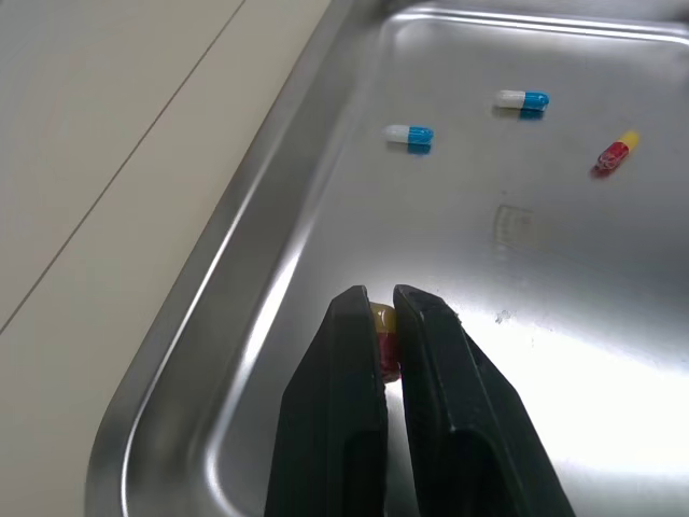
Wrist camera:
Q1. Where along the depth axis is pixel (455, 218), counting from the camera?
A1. 171 mm

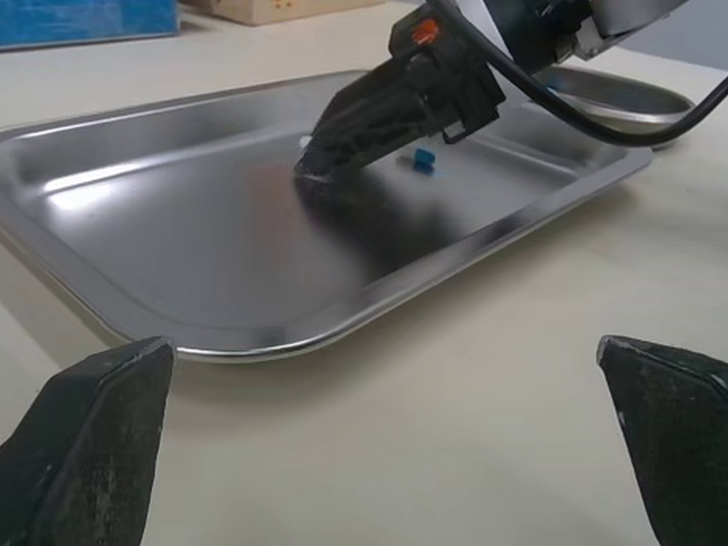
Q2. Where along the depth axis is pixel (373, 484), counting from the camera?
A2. 146 mm

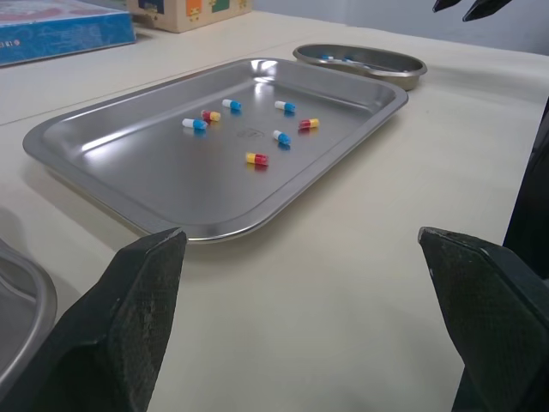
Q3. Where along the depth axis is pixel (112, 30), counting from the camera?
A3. 529 mm

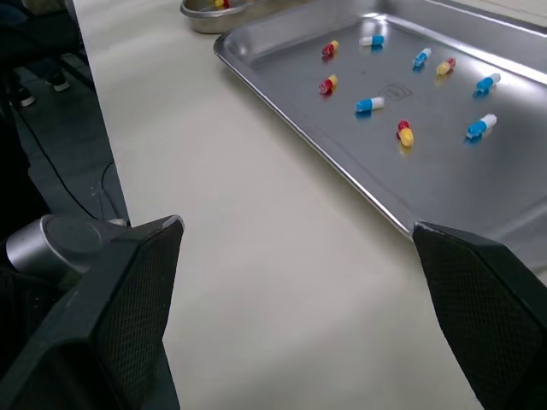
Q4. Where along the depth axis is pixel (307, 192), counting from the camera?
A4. 194 mm

